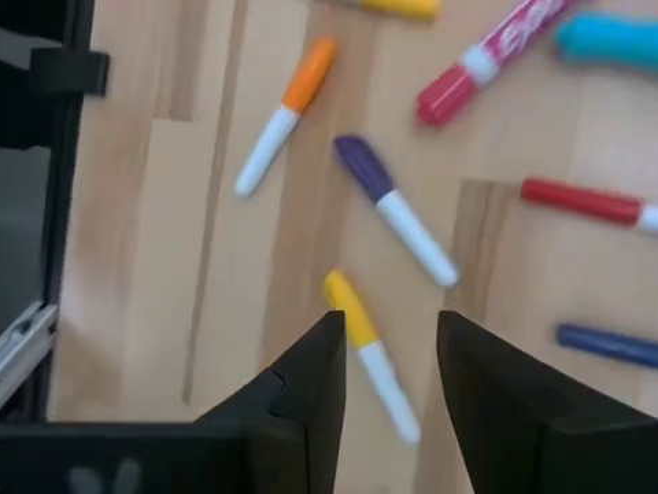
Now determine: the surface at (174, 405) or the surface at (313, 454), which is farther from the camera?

surface at (174, 405)

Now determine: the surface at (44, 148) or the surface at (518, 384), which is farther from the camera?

surface at (44, 148)

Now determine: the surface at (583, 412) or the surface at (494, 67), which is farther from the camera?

surface at (494, 67)

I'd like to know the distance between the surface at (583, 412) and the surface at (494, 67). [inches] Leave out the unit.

6.4

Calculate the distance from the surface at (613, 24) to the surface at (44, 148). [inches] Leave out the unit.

12.0

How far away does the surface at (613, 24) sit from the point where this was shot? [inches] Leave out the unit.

6.6

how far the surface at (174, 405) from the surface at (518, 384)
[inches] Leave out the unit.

8.7

